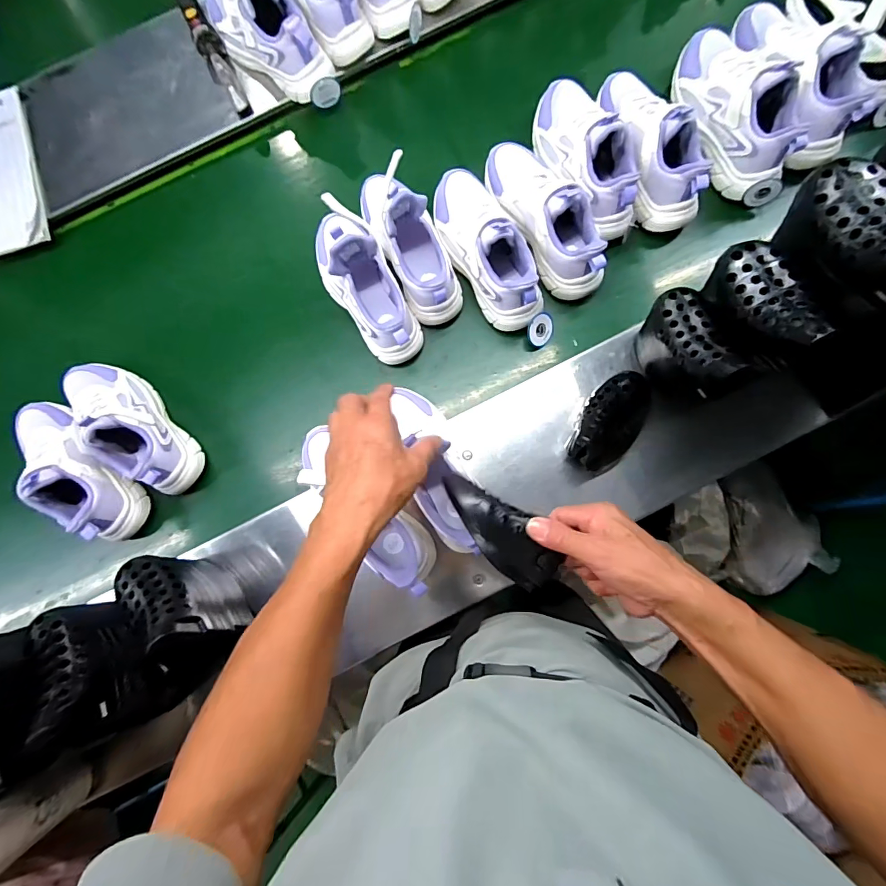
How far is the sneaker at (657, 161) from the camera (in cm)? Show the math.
Edge pixels: (626, 71), (676, 230)
Physical span across the line of sight ≈ 22.9 cm
Span in the image = sqrt((676 - 626)^2 + (230 - 71)^2) = 167 px
Focal length ≈ 440 px
Depth = focal length * physical span / span in the image = 440 * 22.9 / 167 = 60.3 cm
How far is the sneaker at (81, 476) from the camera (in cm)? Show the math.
Edge pixels: (17, 412), (134, 536)
Physical span across the line of sight ≈ 22.7 cm
Span in the image = sqrt((134 - 17)^2 + (536 - 412)^2) = 170 px
Depth = focal length * physical span / span in the image = 440 * 22.7 / 170 = 58.8 cm
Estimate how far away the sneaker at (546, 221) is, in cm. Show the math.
Edge pixels: (505, 142), (593, 292)
Physical span across the line of sight ≈ 23.7 cm
Span in the image = sqrt((593 - 505)^2 + (292 - 142)^2) = 174 px
Depth = focal length * physical span / span in the image = 440 * 23.7 / 174 = 59.9 cm
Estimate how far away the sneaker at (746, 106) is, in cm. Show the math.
Edge pixels: (726, 33), (727, 199)
Physical span across the line of sight ≈ 22.8 cm
Span in the image = sqrt((727 - 726)^2 + (199 - 33)^2) = 166 px
Depth = focal length * physical span / span in the image = 440 * 22.8 / 166 = 60.4 cm
